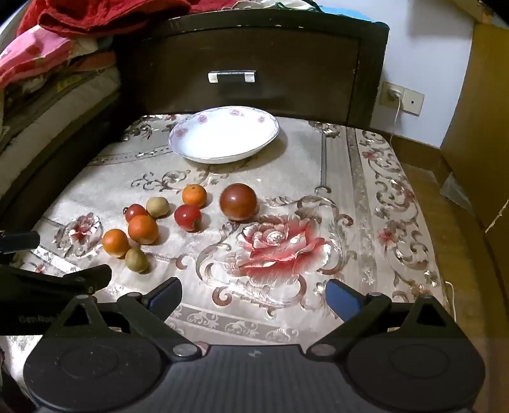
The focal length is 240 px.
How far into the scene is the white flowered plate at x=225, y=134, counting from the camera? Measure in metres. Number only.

0.390

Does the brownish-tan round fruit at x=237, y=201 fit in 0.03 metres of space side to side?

No.

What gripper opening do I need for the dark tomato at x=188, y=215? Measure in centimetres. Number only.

3.0

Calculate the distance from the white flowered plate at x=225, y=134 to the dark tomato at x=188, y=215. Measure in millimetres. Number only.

206

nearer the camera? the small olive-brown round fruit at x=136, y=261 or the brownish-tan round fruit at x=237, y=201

small olive-brown round fruit

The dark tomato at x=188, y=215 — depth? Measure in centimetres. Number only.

24.8

